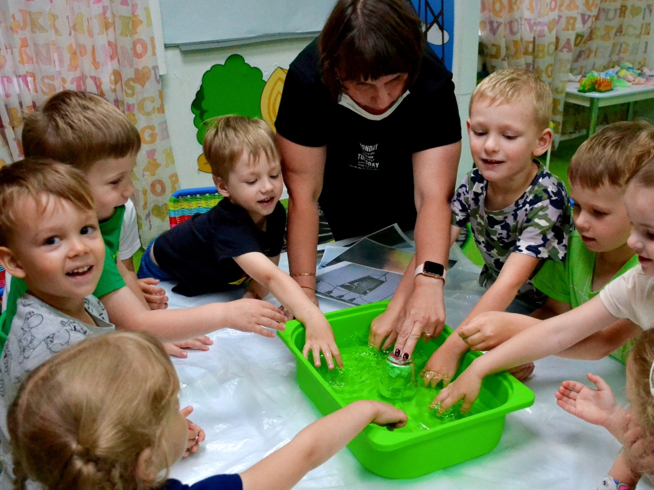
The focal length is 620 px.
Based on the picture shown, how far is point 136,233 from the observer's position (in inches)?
67.7

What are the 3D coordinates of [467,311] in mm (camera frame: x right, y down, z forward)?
(345, 163, 1510)

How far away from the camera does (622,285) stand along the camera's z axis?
1.12 metres

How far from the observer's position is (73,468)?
2.22 ft

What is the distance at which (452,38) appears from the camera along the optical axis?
319cm

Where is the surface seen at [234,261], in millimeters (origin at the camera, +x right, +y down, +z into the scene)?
(-232, 43, 1569)

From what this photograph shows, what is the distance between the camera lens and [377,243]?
5.96 ft

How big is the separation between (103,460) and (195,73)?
2.80m

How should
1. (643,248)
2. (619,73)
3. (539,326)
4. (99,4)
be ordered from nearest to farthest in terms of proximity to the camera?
(643,248) → (539,326) → (99,4) → (619,73)

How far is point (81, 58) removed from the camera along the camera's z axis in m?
2.85

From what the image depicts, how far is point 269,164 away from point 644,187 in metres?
0.84

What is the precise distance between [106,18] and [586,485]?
2.74 meters

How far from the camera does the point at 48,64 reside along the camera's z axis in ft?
9.14

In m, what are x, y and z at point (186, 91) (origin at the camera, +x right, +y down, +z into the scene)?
(-0.72, -0.79, 3.24)

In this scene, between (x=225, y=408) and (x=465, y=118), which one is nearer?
(x=225, y=408)

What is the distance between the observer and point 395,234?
1.85m

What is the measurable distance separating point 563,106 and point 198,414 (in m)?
4.10

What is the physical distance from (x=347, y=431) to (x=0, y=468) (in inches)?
30.6

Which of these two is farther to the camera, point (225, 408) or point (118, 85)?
point (118, 85)

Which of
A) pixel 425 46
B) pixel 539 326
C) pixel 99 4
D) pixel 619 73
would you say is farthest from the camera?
pixel 619 73

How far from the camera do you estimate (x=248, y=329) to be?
4.09ft

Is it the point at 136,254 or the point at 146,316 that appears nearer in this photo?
the point at 146,316

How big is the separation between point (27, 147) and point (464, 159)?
2.72 metres
